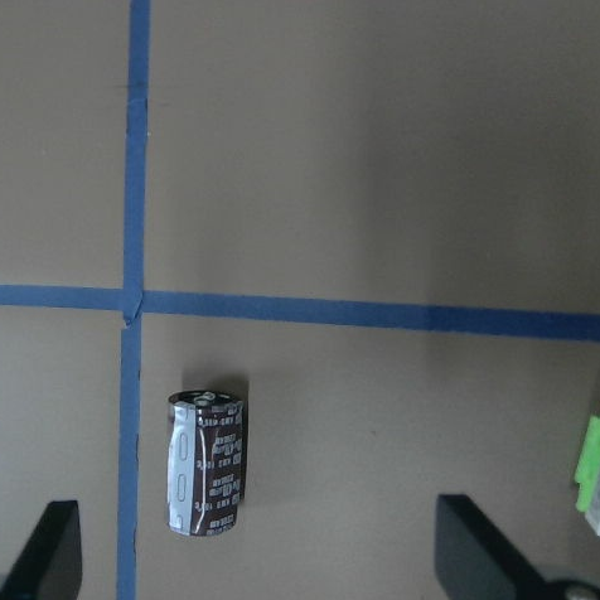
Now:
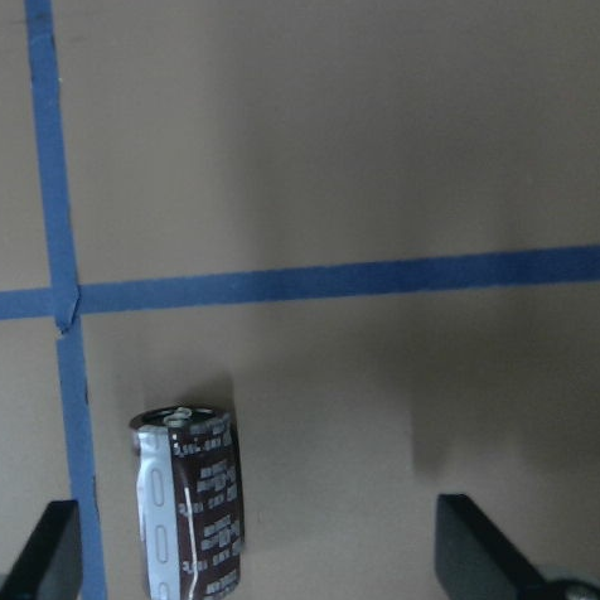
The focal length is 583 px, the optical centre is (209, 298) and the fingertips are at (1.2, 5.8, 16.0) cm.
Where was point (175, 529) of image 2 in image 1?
[192, 478]
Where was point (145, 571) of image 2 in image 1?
[167, 505]
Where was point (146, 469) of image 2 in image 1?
[177, 433]
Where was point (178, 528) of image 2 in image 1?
[194, 478]
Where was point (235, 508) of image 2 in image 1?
[237, 470]
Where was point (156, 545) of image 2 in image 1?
[178, 488]
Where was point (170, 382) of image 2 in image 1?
[203, 372]
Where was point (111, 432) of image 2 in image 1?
[154, 403]
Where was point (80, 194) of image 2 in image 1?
[152, 222]
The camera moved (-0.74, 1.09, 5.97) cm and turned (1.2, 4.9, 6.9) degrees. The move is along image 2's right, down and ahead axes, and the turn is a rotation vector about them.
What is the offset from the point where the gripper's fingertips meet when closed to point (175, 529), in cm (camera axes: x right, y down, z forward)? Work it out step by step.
Same point in image 1: (192, 478)
Lens distortion: small
Without the rotation = (192, 478) rotated by (-1.2, -4.9, -6.9) degrees = (165, 496)
Shift in y = 496 − 529 = -33 px
Pixels from centre = 496 − 298 = 198 px
Depth = (focal length × move down − pixels from centre × move ahead) ÷ shift = (583 × 1.09 − 198 × 5.97) ÷ (-33) = (635.47 − 1182.06) ÷ (-33) = -546.59 ÷ (-33) = 16.6 cm
Right of the camera = (x − centre x) × depth ÷ focal length = (175 − 209) × 16.6 ÷ 583 = -1.0 cm
Down from the camera = (y − centre y) × depth ÷ focal length = (529 − 298) × 16.6 ÷ 583 = 6.6 cm
From the fingertips = (right, down, depth) − fingertips = (-1.0, 6.6, 16.6) − (1.2, 5.8, 16.0) = (-2.2, 0.8, 0.6) cm
Between the fingers? maybe
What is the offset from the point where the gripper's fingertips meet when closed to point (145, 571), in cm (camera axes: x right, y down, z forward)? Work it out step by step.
Same point in image 1: (167, 505)
Lens distortion: small
Without the rotation = (167, 505) rotated by (-1.2, -4.9, -6.9) degrees = (142, 527)
Shift in y = 527 − 571 = -44 px
Pixels from centre = 527 − 298 = 229 px
Depth = (focal length × move down − pixels from centre × move ahead) ÷ shift = (583 × 1.09 − 229 × 5.97) ÷ (-44) = (635.47 − 1367.13) ÷ (-44) = -731.66 ÷ (-44) = 16.6 cm
Right of the camera = (x − centre x) × depth ÷ focal length = (145 − 209) × 16.6 ÷ 583 = -1.8 cm
Down from the camera = (y − centre y) × depth ÷ focal length = (571 − 298) × 16.6 ÷ 583 = 7.8 cm
From the fingertips = (right, down, depth) − fingertips = (-1.8, 7.8, 16.6) − (1.2, 5.8, 16.0) = (-3.0, 2.0, 0.6) cm
Between the fingers? no
